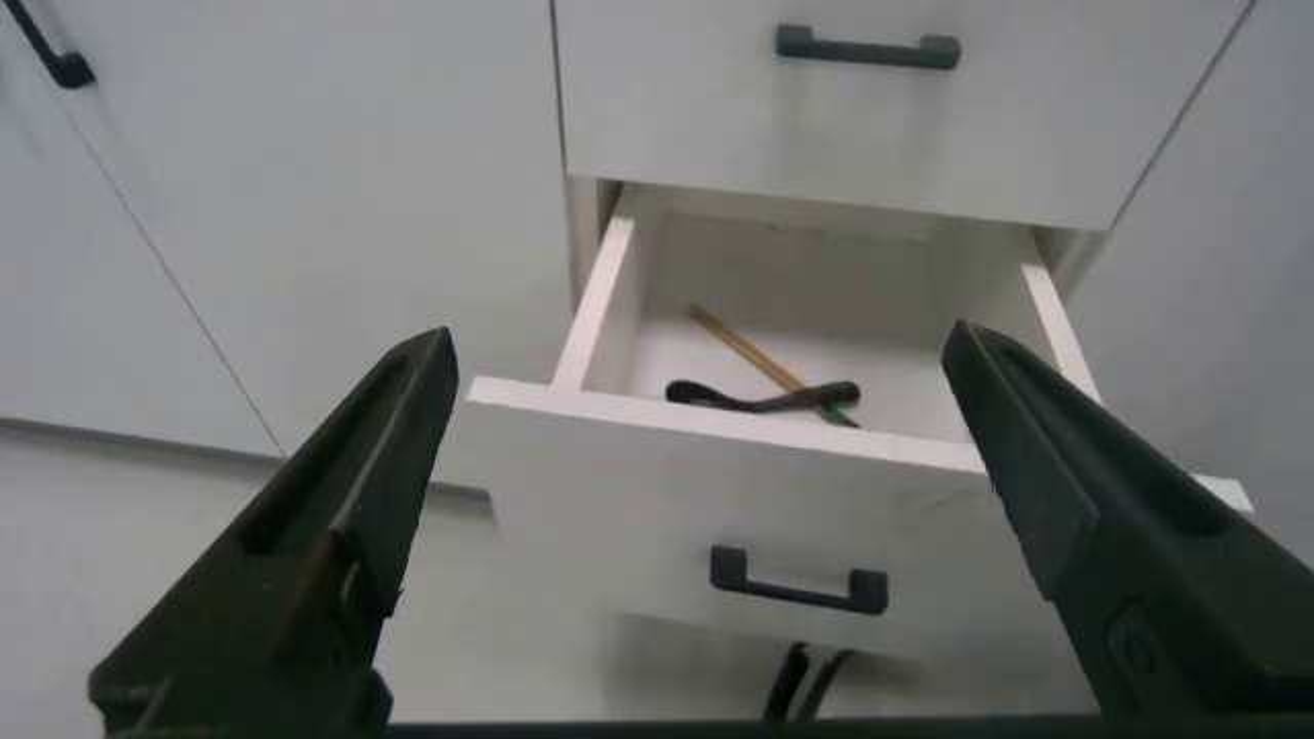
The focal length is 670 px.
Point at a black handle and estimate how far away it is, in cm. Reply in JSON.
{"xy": [937, 52], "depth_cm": 35.0}
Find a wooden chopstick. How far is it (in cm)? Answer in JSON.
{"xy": [701, 315], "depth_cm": 60.2}
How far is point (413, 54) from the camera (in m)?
0.405
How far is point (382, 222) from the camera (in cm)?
50.2
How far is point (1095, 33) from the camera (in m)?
0.350
